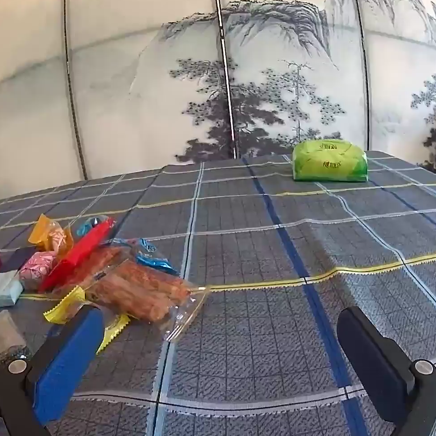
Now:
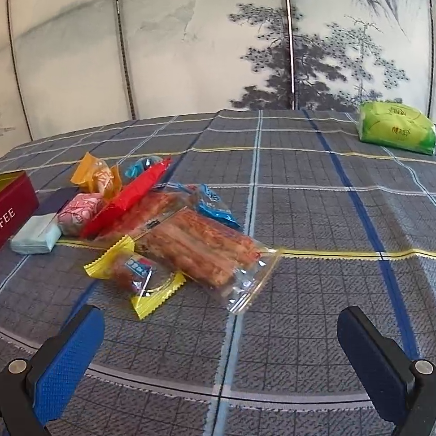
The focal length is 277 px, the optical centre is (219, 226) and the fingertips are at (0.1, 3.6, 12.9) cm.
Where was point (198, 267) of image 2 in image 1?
[138, 307]
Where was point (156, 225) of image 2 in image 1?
[103, 276]
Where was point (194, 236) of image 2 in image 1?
[134, 282]
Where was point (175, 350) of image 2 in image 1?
[120, 370]
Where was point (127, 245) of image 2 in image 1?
[79, 294]
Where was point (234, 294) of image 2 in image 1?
[170, 326]
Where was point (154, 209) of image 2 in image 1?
[101, 263]
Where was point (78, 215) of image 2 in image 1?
[37, 271]
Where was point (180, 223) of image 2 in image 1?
[122, 273]
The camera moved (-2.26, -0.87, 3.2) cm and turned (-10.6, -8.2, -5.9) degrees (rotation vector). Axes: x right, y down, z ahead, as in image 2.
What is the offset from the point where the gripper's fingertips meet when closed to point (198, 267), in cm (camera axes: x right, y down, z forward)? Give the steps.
In image 1: (138, 307)
Lens distortion: too large to triangulate
Estimated depth: about 17.4 cm
Right of the camera = (x - centre x) * depth / focal length = (198 - 219) * 17.4 / 277 = -1.3 cm
Down from the camera = (y - centre y) * depth / focal length = (267 - 226) * 17.4 / 277 = 2.6 cm
From the fingertips = (right, down, depth) - fingertips = (-1.3, 2.6, 17.4) - (0.1, 3.6, 12.9) = (-1.4, -1.0, 4.5) cm
Would the fingertips close on that exact spot? no
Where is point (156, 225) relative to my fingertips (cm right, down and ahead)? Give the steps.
In image 1: (103, 276)
Lens distortion: too large to triangulate
Estimated depth: about 21.1 cm
Right of the camera = (x - centre x) * depth / focal length = (156 - 219) * 21.1 / 277 = -4.8 cm
Down from the camera = (y - centre y) * depth / focal length = (225 - 226) * 21.1 / 277 = -0.1 cm
From the fingertips = (right, down, depth) - fingertips = (-4.8, -0.1, 21.1) - (0.1, 3.6, 12.9) = (-4.9, -3.7, 8.2) cm
Would the fingertips close on that exact spot? no
